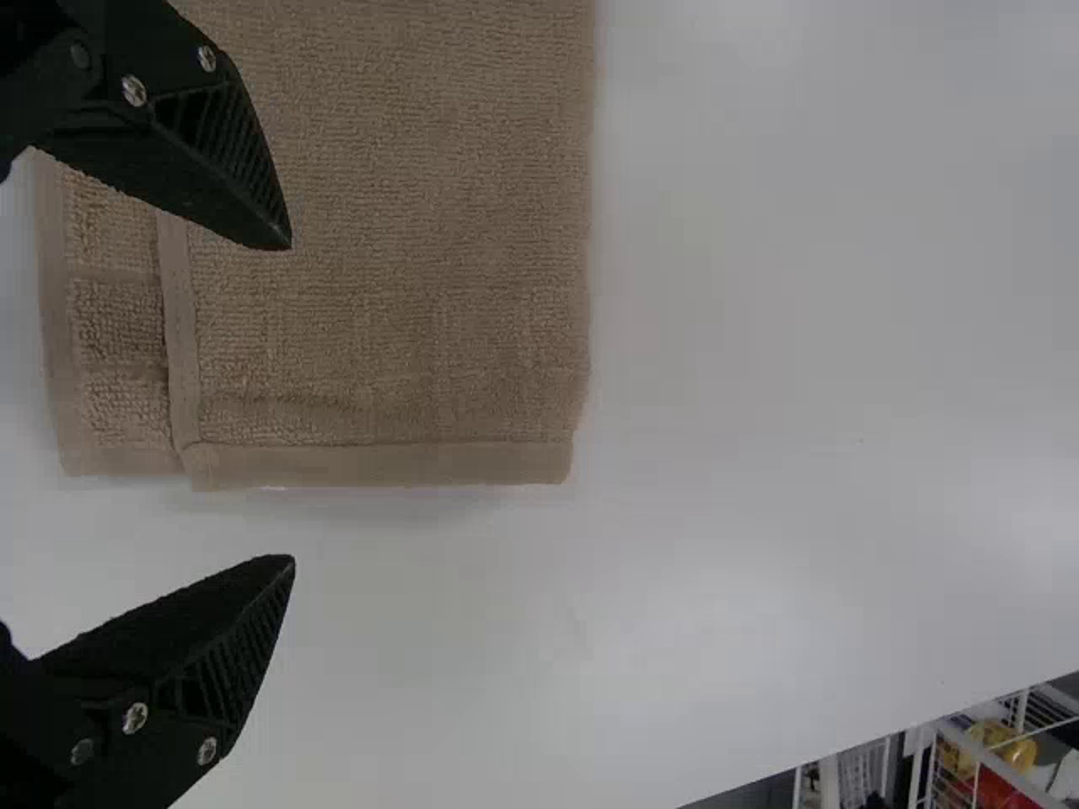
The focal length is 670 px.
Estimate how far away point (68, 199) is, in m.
0.214
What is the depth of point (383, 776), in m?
0.292
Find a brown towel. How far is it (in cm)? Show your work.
Pixel: (402, 349)
Endpoints: (63, 243), (584, 243)
Size in the image = 584 − 63 = 521 px
Actual size ≈ 18.4 cm
Depth = focal length × actual size ÷ size in the image = 670 × 18.4 ÷ 521 = 23.7 cm
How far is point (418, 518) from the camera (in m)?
0.279
